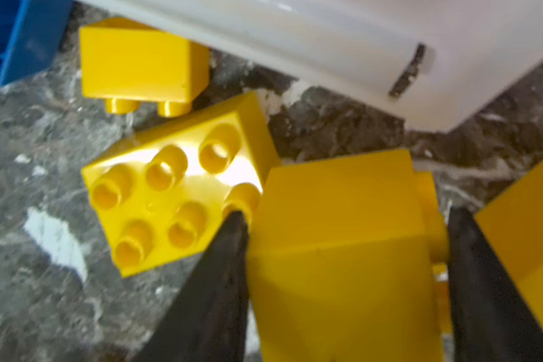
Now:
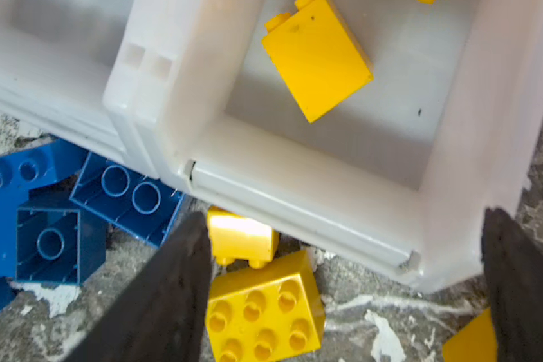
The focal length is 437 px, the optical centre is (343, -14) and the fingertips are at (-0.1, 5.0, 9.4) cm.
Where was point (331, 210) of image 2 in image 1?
out of view
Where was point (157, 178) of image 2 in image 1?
out of view
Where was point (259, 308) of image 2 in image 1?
[172, 169]
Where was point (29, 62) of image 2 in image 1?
out of view
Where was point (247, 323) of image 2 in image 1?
[155, 194]
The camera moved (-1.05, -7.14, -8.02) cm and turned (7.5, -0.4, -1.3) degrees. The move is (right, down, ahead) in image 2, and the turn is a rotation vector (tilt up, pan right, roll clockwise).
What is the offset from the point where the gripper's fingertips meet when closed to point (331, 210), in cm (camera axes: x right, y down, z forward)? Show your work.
Match in image 1: out of view, so can't triangulate
Estimated depth: about 16.6 cm
Right of the camera: about -0.5 cm
Down from the camera: about 8.0 cm
Offset = (right, down, depth) - fingertips = (-0.5, 8.0, 16.6) - (-0.1, 5.0, 9.4) = (-0.4, 3.0, 7.2) cm
Between the fingers? no
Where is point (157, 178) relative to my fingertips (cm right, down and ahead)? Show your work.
Match in image 1: out of view, so can't triangulate
Estimated depth: about 19.6 cm
Right of the camera: about -8.3 cm
Down from the camera: about 8.1 cm
Offset = (right, down, depth) - fingertips = (-8.3, 8.1, 19.6) - (-0.1, 5.0, 9.4) = (-8.2, 3.1, 10.2) cm
Between the fingers? no
